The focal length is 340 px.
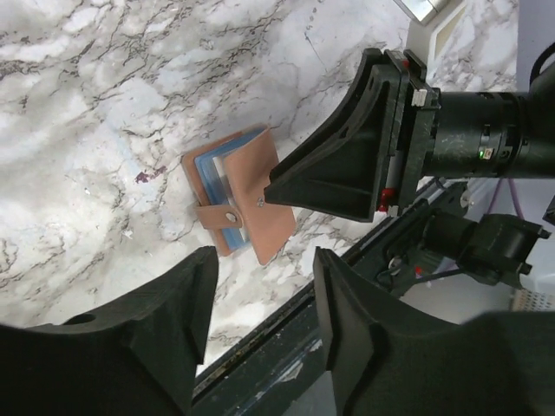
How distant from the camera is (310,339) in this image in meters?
0.44

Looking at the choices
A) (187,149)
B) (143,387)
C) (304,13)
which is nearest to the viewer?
(143,387)

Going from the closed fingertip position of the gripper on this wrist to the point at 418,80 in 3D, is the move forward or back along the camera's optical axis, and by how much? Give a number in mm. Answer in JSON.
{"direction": "forward", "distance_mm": 42}

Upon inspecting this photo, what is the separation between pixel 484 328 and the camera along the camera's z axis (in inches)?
1.31

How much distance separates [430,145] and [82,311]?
282mm

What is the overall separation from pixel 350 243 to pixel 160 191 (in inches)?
9.89

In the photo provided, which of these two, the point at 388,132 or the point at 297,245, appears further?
the point at 297,245

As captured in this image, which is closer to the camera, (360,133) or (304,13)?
(360,133)

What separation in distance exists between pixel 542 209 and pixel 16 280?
0.83m

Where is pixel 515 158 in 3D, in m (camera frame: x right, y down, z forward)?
(0.145, -0.033, 0.207)

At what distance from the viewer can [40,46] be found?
0.21 metres

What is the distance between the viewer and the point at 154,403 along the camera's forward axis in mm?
76

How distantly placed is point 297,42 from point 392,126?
16.0cm

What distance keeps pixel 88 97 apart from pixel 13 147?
5.6 cm

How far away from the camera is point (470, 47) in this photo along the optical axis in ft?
1.51

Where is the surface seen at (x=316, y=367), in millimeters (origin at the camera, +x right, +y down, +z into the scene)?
(50, 212, 462)

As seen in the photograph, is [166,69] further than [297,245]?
No

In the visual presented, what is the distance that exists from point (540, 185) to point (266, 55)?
63.5cm

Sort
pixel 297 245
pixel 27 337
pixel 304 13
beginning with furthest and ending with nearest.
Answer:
pixel 297 245, pixel 304 13, pixel 27 337

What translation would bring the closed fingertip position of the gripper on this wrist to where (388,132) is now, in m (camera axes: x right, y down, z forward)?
(0.070, -0.066, 0.050)

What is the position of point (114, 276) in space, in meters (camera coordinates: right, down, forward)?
(-0.134, 0.052, 0.273)

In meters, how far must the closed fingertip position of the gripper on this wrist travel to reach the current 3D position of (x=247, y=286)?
0.22

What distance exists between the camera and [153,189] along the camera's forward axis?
0.27 m

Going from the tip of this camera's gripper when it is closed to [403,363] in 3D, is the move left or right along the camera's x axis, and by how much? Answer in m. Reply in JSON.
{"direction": "right", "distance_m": 0.025}

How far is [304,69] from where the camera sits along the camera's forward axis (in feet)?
1.05

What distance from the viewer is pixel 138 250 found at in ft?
0.91

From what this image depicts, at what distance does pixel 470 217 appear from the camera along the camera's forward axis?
1.963 feet
